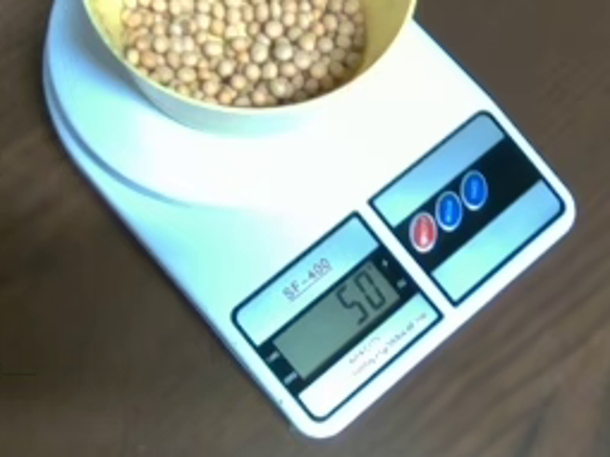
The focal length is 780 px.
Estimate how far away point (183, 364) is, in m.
0.315
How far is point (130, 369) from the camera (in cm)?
31.3
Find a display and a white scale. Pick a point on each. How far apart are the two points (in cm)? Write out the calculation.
Display: at (352, 309), depth: about 30.5 cm
White scale: at (340, 230), depth: about 31.0 cm
Offset in the image plane: about 3.2 cm
Depth offset = 31.0 - 30.5 = 0.5 cm
Distance = sqrt(offset in the image plane^2 + depth offset^2) = sqrt(3.2^2 + 0.5^2) = 3.2 cm
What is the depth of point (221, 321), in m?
0.299
